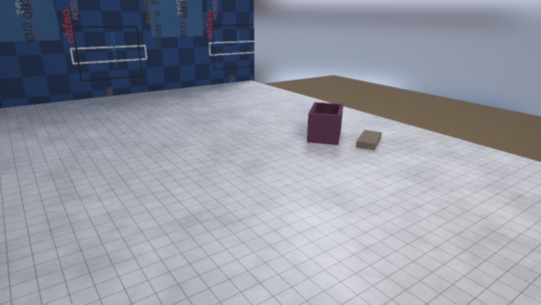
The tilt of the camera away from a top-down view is 69 degrees.
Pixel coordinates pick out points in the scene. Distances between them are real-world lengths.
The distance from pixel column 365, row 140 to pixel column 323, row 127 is 8 cm.
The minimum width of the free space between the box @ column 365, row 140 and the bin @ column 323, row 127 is 3 cm.
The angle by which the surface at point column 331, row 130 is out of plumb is 0 degrees.
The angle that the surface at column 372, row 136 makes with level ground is 1 degree.
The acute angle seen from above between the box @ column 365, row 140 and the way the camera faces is 24 degrees.
